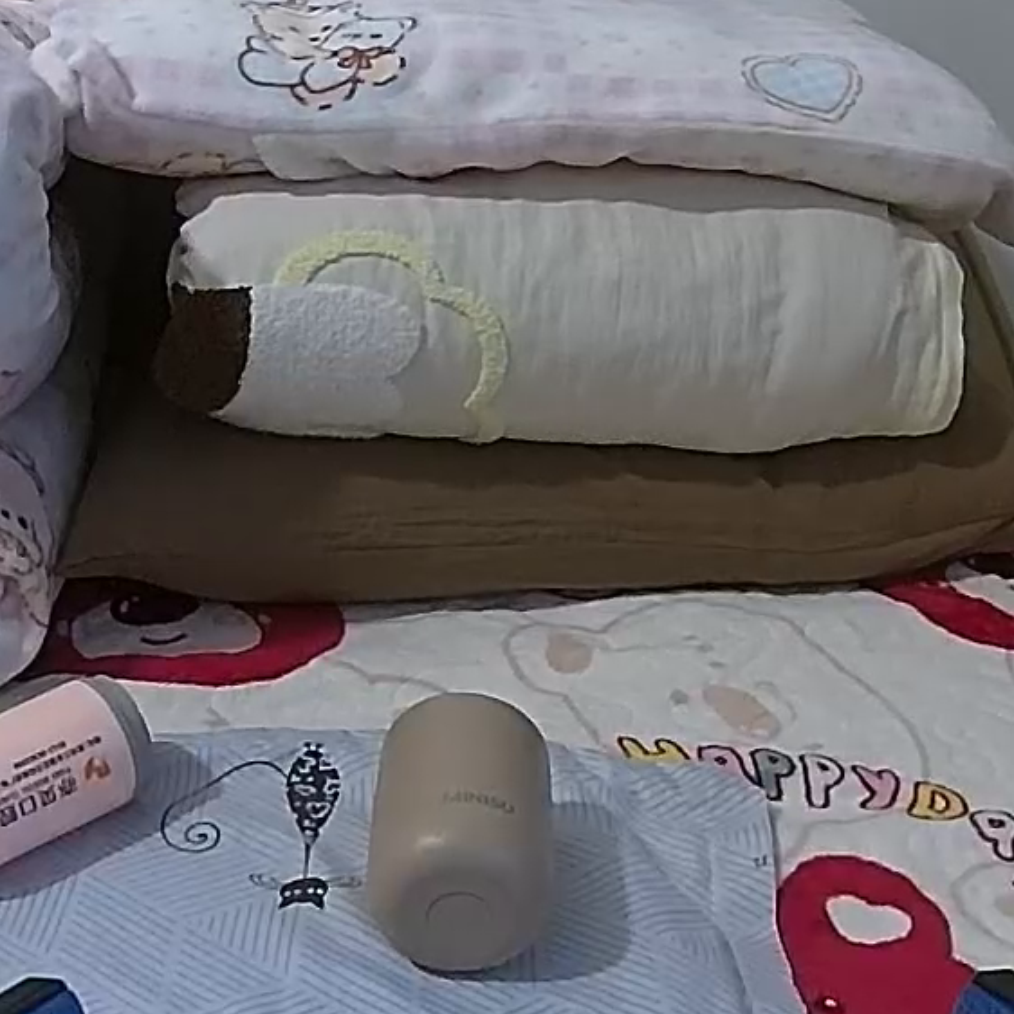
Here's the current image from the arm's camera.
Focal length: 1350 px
> To pan the camera from the beige bottle at 459,830 toward the pink bottle at 18,778, which way should it turn, left or right?
left
> If the arm must approach the pink bottle at 18,778 from the side without crossing over the beige bottle at 459,830 in the image, should it come from the left or right?
left
